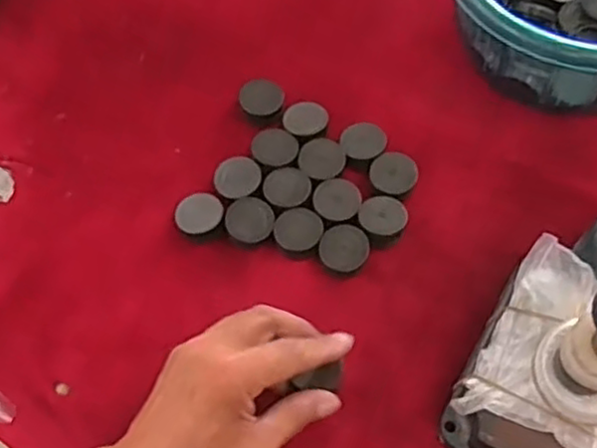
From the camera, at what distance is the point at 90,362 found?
0.446 meters

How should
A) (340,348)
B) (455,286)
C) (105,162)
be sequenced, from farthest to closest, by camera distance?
(105,162), (455,286), (340,348)

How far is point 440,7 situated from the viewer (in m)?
0.590

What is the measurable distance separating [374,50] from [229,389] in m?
0.331

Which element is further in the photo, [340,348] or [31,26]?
[31,26]

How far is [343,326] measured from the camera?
45.3 cm

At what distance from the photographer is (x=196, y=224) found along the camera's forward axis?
0.481 metres

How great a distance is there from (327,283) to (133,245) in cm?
14.0

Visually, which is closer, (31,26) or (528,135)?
(528,135)

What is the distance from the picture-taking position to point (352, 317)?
45.8 cm

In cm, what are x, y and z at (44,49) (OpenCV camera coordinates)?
(-19.9, -13.3, 56.7)

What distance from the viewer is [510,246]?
0.481 meters

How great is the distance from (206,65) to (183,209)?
138mm

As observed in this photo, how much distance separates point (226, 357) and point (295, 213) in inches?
6.04

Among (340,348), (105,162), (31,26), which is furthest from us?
(31,26)

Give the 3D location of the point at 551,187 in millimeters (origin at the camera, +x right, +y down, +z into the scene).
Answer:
(178, -23, 496)

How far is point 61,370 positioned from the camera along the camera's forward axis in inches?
17.36

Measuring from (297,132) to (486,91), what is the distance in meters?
0.149

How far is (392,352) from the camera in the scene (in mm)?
445

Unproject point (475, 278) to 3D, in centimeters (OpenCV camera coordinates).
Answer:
(12.0, 3.9, 47.1)

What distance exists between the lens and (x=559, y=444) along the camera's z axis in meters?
0.376

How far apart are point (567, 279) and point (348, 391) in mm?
150

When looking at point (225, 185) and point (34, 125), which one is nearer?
point (225, 185)
